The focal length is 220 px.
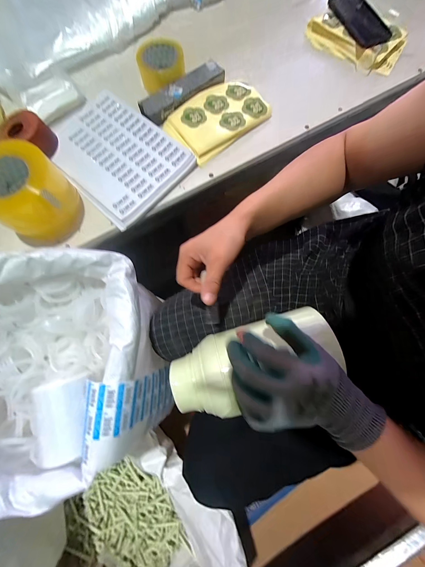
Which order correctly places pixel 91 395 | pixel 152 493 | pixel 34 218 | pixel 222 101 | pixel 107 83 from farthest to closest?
pixel 152 493, pixel 107 83, pixel 222 101, pixel 34 218, pixel 91 395

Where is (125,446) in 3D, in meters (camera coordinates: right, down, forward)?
(-0.132, 0.246, 0.330)

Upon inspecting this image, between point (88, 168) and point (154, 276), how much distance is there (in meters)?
0.507

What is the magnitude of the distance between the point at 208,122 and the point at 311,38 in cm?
35.8

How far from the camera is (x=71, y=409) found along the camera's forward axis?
33.4 centimetres

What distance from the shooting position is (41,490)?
29.4 cm

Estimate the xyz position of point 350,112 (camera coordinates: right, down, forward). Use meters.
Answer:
(0.312, -0.385, 0.492)

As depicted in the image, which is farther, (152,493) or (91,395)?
(152,493)

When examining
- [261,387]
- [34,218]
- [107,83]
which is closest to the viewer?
[261,387]

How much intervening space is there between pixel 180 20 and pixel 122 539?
1.515 m

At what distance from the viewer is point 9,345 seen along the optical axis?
39.5cm

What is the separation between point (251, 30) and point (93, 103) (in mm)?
552

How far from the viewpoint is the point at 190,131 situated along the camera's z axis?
0.469 m

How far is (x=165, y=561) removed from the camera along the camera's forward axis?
701 millimetres

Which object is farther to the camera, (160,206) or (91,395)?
(160,206)

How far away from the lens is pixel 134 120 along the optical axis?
471 mm

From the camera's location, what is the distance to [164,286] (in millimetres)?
946

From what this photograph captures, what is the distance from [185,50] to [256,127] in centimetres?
41.6

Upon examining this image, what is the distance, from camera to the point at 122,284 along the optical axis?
357 millimetres

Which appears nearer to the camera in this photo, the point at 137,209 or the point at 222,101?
the point at 137,209

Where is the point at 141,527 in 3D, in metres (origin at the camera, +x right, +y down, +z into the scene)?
(-0.208, 0.715, 0.641)

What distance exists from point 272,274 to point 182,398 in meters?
0.268

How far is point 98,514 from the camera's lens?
0.662 meters
